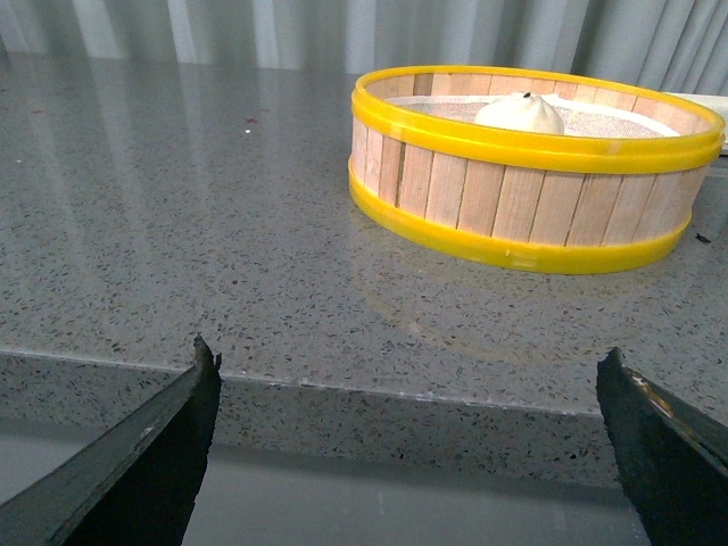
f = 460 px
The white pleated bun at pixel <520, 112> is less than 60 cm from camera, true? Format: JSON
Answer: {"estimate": true}
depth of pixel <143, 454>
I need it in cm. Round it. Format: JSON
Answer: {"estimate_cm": 7}
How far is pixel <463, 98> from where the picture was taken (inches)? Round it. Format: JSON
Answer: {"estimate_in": 15}
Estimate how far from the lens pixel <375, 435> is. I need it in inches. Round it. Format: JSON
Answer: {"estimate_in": 7}
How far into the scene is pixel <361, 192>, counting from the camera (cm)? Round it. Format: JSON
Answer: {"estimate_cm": 28}
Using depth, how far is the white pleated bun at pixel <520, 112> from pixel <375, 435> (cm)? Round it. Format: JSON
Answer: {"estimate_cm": 21}
